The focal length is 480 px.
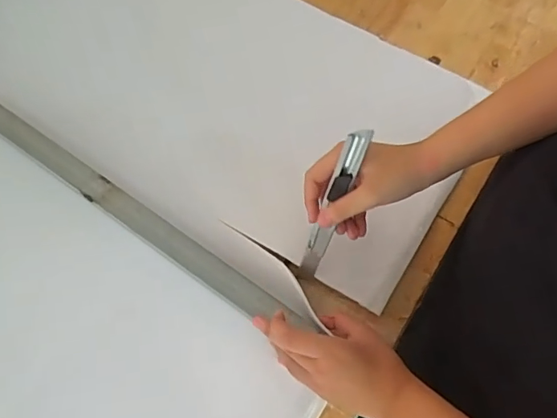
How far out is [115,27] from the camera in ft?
1.939

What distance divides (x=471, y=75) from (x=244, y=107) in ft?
0.948

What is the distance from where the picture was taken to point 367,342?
0.421m

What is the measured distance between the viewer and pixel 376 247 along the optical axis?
0.497 meters

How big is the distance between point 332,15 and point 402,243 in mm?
326

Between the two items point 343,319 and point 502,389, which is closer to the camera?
point 502,389

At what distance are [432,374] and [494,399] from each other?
2.19 inches

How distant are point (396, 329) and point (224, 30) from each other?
0.414 metres

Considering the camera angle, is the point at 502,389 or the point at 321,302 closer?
the point at 502,389

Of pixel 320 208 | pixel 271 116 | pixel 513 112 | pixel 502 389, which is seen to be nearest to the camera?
pixel 502 389

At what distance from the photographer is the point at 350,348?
0.401m

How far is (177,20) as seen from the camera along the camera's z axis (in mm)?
605

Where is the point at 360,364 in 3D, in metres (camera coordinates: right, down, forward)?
(0.068, 0.129, 0.395)

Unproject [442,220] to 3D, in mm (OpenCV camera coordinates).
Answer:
(181, 13, 529)

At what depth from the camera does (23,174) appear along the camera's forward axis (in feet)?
2.283

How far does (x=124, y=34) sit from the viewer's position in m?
0.590

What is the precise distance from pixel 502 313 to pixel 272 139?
1.236 ft

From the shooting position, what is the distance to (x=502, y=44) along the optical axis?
0.619 m

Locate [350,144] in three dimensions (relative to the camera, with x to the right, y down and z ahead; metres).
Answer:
(0.062, -0.056, 0.414)

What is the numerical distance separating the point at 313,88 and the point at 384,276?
0.865 ft

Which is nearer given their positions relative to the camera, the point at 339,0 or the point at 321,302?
the point at 321,302

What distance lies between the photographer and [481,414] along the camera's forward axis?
1.182ft

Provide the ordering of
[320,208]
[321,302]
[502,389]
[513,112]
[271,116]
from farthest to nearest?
[271,116] → [321,302] → [320,208] → [513,112] → [502,389]
